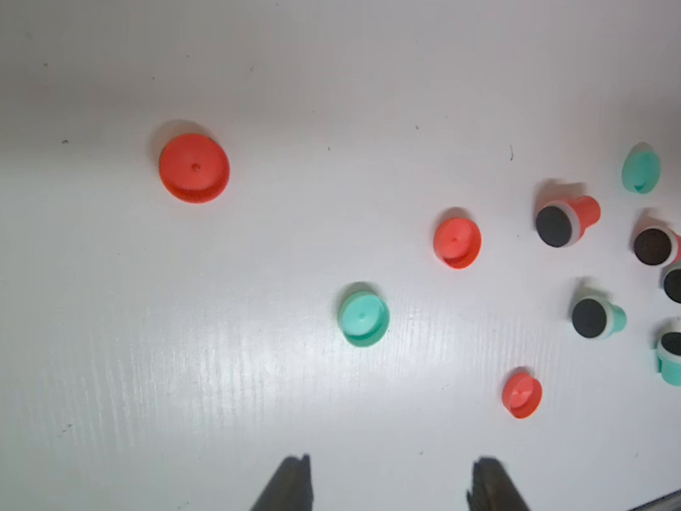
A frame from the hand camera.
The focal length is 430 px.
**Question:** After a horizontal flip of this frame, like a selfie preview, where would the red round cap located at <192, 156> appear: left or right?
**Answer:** Right

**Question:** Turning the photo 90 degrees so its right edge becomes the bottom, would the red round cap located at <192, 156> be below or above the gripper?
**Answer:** Above

